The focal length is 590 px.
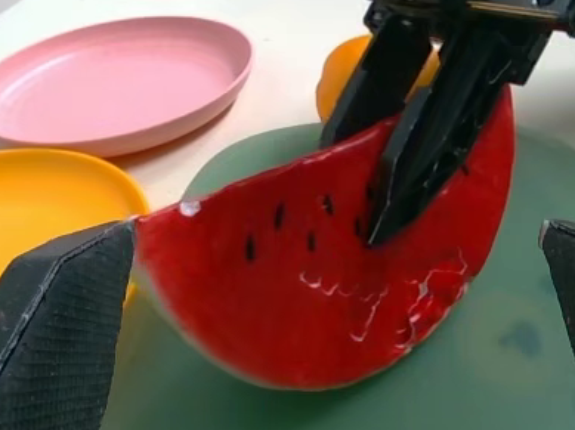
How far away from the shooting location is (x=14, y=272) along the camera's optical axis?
0.07 metres

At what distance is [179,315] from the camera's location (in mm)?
148

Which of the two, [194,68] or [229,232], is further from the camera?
[194,68]

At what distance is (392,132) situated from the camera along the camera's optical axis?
17.4 cm

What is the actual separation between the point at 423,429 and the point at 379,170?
9.0cm

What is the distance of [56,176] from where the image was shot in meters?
0.31

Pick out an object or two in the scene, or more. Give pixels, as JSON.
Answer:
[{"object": "orange", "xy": [342, 79]}]

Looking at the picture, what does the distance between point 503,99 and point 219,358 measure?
128 mm

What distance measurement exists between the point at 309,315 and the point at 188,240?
2.03 inches

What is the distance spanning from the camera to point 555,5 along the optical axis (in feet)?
0.48

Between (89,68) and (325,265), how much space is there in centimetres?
35.4

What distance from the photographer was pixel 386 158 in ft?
0.56

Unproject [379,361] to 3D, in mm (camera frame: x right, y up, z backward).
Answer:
(31, -49, -199)

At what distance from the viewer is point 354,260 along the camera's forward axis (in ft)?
0.60

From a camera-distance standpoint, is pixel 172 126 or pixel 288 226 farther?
pixel 172 126

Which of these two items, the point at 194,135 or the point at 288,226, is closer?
the point at 288,226

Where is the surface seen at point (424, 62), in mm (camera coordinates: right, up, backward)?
(49, 55, -207)

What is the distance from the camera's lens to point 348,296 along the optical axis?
184 mm
